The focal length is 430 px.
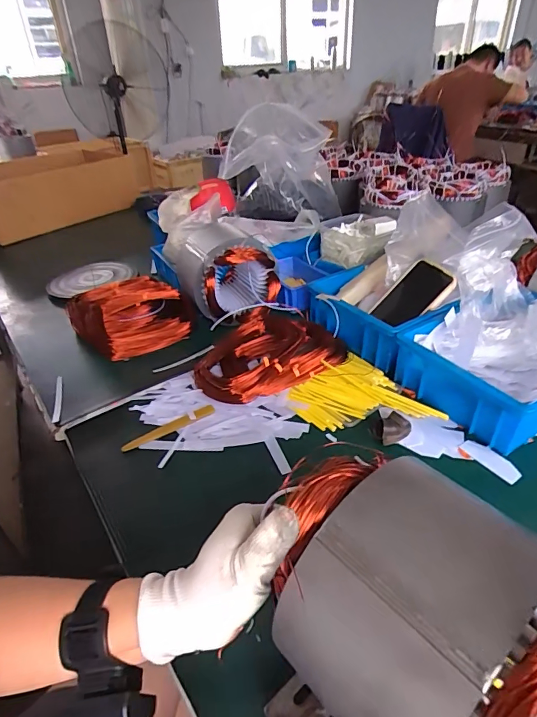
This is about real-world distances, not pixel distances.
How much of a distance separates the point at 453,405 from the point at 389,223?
445 millimetres

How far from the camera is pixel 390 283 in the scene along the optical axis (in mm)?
731

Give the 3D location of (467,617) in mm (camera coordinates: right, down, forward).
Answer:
(92, 120, 201)

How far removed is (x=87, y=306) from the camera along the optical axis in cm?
76.2

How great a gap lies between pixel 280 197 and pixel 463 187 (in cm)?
42.8

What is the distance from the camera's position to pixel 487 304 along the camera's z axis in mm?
692

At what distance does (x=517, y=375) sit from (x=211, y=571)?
0.46m

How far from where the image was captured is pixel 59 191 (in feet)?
4.17

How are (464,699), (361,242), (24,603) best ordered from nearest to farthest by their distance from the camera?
(464,699) < (24,603) < (361,242)

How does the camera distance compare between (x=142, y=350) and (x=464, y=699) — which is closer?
(x=464, y=699)

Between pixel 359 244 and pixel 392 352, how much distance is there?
299 mm

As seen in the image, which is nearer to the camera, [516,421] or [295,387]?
[516,421]

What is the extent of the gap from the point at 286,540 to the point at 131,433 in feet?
1.26

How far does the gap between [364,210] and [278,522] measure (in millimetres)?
877

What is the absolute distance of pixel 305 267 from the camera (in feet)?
2.94

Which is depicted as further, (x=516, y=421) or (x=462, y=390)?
(x=462, y=390)

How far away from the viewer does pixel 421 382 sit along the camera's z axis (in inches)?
23.86

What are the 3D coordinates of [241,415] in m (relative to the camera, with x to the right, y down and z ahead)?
(-0.037, 0.078, 0.596)

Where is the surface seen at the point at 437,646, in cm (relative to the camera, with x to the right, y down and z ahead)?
(7.8, 13.3, 20.0)

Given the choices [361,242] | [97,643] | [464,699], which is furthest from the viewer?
[361,242]

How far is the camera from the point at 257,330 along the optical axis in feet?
2.33

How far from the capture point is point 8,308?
0.93m

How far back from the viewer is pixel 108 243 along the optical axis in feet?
4.58
